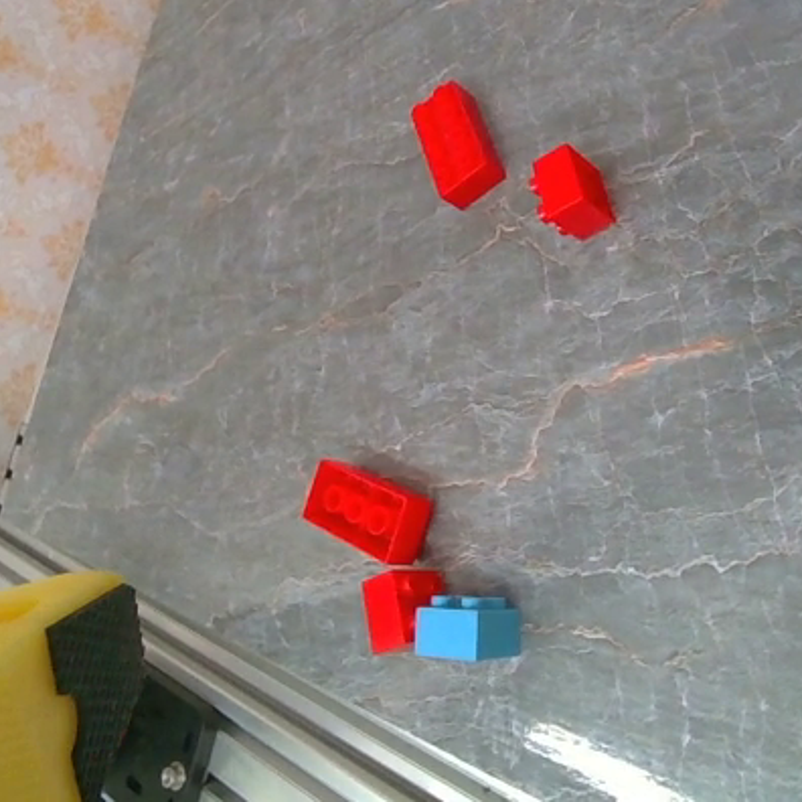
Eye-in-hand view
> teleop check: sideways distance from claw to the red lego at [462, 158] in centimetres?
left by 1.3 cm
> Is the blue lego at [462, 628] still farther away than 10 cm along the line the tool tip is pointing?
yes
> Relative to the gripper, is the blue lego at [462, 628] on the left?
yes
> What advance is still needed to bring the fingertips level with the red lego at [462, 158] in centimetres?
33.0 cm
> Would you say the end effector should go up or down, in its camera view, to point directly at the blue lego at [462, 628]?
down
